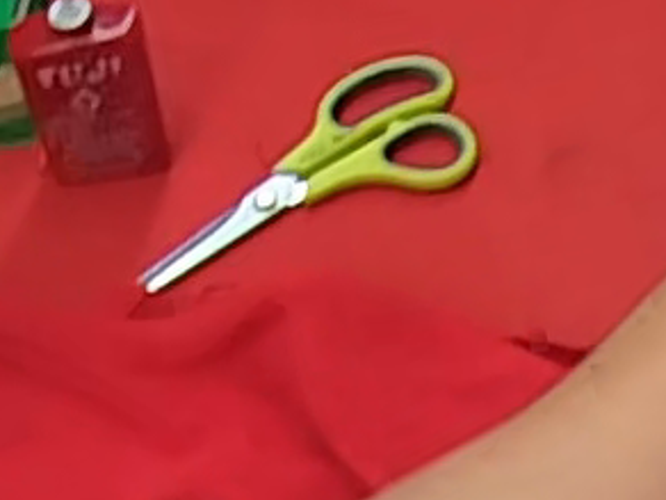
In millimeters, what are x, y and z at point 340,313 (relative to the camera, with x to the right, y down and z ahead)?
(3, 25, 552)

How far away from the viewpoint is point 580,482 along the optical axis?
28.4cm

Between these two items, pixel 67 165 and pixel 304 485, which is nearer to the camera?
pixel 304 485

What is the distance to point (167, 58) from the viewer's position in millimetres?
722

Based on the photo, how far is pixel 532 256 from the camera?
2.090 feet

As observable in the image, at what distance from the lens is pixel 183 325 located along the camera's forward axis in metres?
0.569

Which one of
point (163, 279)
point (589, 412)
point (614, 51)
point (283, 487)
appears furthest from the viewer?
point (614, 51)

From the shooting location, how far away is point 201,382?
555mm

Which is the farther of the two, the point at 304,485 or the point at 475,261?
the point at 475,261

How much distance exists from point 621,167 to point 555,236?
47 mm

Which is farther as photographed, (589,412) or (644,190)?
(644,190)

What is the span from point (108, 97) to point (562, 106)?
0.711 ft

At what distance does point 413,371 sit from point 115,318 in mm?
129

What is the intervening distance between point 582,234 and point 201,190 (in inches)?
7.03

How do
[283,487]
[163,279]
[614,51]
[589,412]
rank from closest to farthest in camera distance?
[589,412] < [283,487] < [163,279] < [614,51]

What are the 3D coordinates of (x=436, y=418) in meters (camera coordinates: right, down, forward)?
(0.041, 0.067, 0.557)

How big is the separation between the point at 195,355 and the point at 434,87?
0.596 feet

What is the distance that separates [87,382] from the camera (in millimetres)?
567

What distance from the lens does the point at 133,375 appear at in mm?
567

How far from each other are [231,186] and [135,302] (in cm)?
9.8

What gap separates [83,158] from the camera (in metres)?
0.614

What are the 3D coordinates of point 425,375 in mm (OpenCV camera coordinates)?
(36, 50, 556)

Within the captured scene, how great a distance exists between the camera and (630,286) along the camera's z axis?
2.117ft
